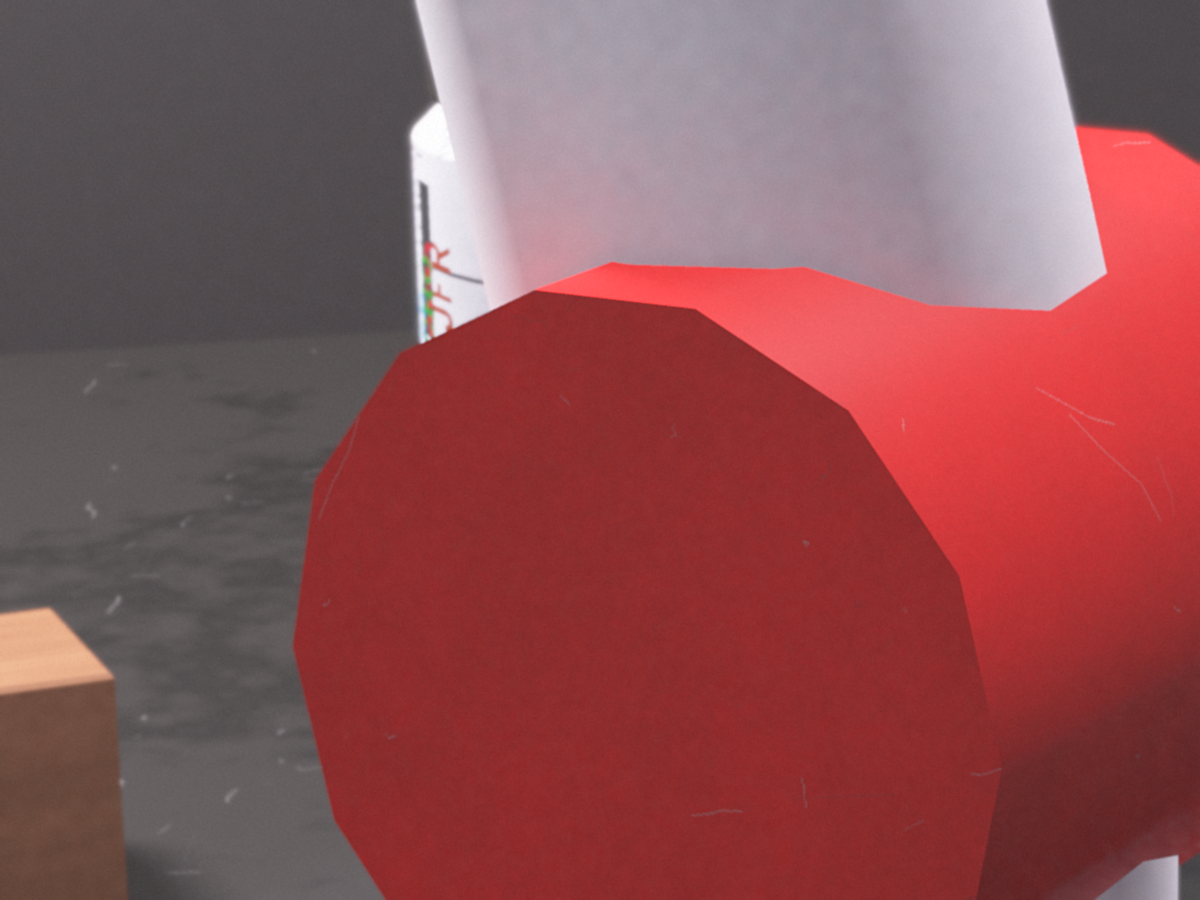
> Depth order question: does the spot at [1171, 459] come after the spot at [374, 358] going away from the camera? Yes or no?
no
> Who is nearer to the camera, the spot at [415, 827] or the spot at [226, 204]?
the spot at [415, 827]
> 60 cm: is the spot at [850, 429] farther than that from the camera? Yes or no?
no
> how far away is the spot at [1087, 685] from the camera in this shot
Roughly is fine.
49 cm
